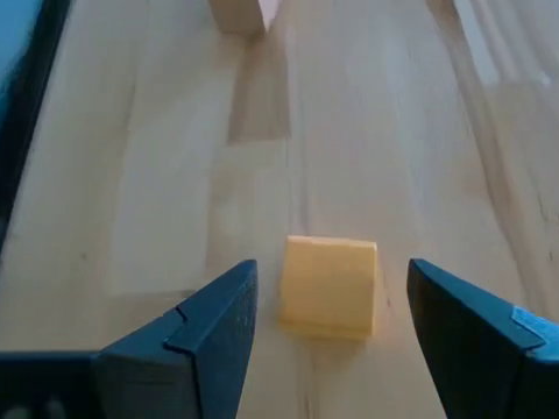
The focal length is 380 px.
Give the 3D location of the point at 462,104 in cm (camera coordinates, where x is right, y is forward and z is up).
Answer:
(8.8, 17.6, 5.1)

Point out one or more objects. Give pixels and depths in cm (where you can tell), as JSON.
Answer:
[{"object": "small orange cube", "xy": [327, 286], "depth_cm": 12.1}, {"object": "pale block", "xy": [238, 12]}]

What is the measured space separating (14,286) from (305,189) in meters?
0.13

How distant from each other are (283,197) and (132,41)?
0.14 m

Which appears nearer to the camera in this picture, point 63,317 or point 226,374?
point 226,374

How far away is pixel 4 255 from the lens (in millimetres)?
174

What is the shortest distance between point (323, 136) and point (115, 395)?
153 millimetres

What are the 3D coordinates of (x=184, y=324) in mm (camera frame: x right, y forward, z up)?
(-17, 69, -21)

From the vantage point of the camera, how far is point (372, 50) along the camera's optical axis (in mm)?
197

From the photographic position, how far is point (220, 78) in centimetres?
20.2

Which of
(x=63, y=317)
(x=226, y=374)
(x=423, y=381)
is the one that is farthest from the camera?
(x=63, y=317)

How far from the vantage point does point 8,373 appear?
3.6 centimetres

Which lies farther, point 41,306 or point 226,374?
point 41,306

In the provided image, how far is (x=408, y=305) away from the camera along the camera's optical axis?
142 millimetres

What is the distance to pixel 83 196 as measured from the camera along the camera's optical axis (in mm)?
182

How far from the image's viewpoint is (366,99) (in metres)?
0.18

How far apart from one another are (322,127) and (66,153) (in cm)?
12.8

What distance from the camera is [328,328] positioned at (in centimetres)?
11.8
